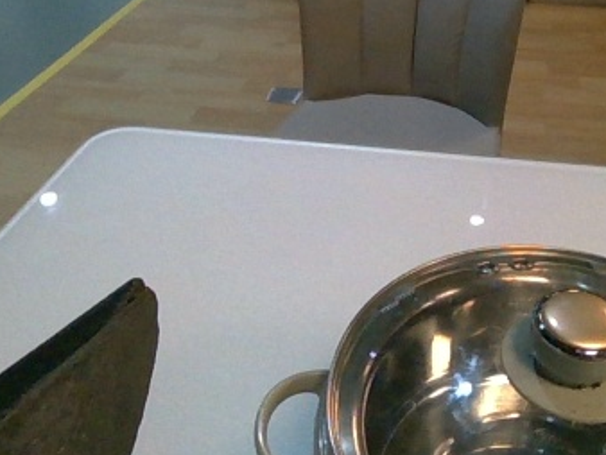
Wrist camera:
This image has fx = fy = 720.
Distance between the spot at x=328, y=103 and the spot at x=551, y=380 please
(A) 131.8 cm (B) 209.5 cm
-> A
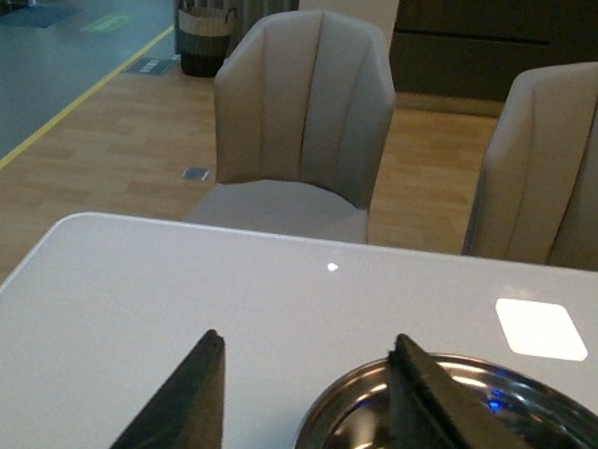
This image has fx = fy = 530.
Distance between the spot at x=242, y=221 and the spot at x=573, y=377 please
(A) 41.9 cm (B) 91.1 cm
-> B
